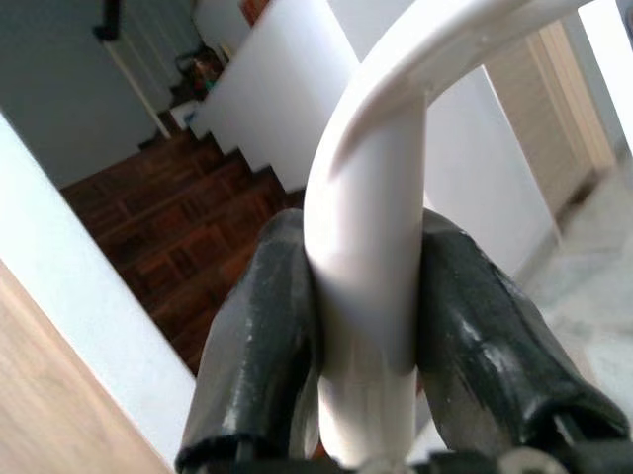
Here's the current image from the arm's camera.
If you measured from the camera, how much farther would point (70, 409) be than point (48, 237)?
About 31.7 cm

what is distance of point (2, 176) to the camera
About 75.3 cm

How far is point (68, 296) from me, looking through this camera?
About 78.2 cm

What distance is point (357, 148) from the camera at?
About 6.0 cm

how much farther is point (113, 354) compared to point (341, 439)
About 71.7 cm

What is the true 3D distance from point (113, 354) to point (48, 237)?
About 26.3 cm

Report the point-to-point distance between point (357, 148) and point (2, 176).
About 92.1 cm

